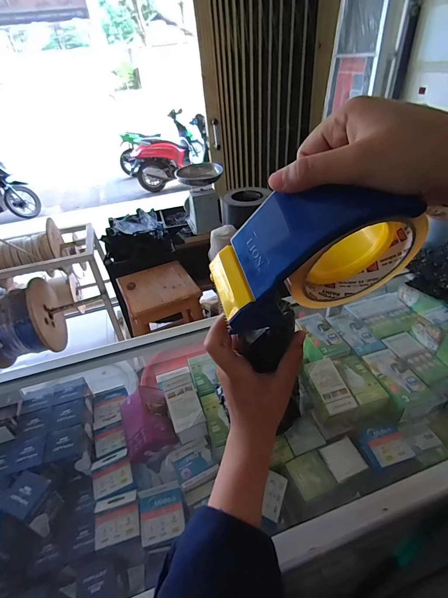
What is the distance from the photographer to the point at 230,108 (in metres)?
2.093

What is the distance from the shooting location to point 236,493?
0.270 meters

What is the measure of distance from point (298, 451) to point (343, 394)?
0.410ft

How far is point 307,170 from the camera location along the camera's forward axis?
17.8 cm

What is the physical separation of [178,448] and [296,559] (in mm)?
270

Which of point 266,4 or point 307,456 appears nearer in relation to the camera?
point 307,456

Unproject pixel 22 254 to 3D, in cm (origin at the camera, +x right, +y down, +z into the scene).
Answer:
(-89.7, -19.9, 137.2)

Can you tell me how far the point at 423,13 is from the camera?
134.5cm

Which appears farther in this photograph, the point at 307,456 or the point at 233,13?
the point at 233,13

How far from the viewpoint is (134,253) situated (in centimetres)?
161.3

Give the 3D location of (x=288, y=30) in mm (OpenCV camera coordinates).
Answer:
(414, -1711, 1973)

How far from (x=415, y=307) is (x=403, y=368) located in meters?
0.190

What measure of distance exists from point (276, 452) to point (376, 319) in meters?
0.356

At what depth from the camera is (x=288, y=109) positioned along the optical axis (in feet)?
7.401

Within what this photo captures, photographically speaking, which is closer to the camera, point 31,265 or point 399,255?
point 399,255

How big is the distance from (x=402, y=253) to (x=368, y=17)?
1.885 metres

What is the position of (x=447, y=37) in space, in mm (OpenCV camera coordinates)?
(903, -1054, 1248)

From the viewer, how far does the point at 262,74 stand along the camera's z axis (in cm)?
207.2

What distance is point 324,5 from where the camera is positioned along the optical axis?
6.267ft

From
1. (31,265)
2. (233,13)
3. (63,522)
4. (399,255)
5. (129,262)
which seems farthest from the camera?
(233,13)

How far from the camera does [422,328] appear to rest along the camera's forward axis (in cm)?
59.4

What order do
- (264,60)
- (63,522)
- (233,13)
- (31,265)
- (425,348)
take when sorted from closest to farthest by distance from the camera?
(63,522), (425,348), (31,265), (233,13), (264,60)

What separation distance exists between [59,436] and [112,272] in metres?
1.214
